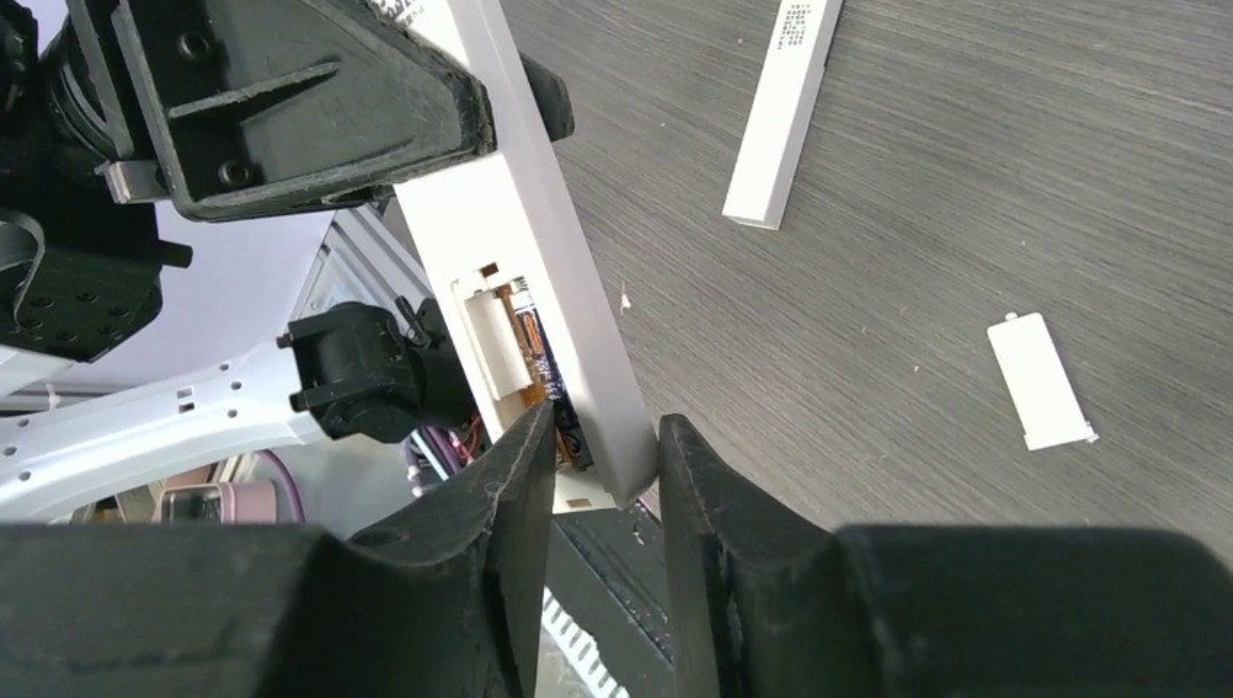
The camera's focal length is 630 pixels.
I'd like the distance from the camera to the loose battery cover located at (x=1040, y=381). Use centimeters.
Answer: 29.4 centimeters
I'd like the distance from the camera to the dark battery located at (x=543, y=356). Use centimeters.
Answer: 14.1 centimeters
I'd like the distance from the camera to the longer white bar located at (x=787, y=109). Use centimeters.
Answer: 35.9 centimeters
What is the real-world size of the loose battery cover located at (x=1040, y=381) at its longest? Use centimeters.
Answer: 6.5 centimeters
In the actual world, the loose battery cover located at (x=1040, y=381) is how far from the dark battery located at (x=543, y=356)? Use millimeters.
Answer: 265 millimeters
